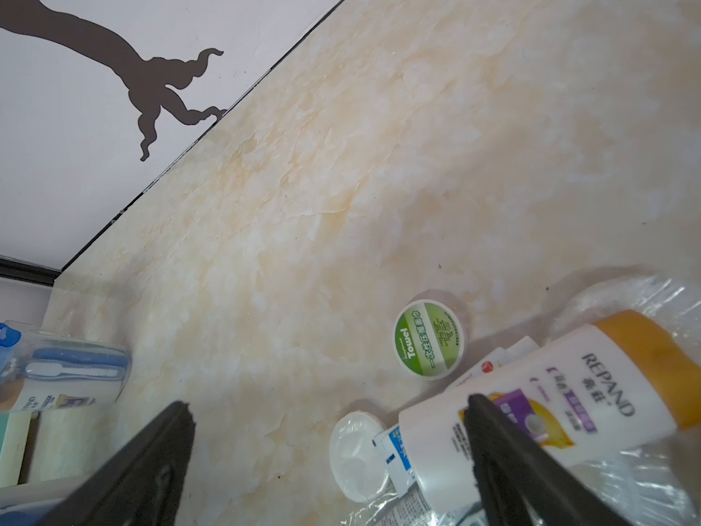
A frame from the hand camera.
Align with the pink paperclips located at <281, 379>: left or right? I can't spot any pink paperclips.
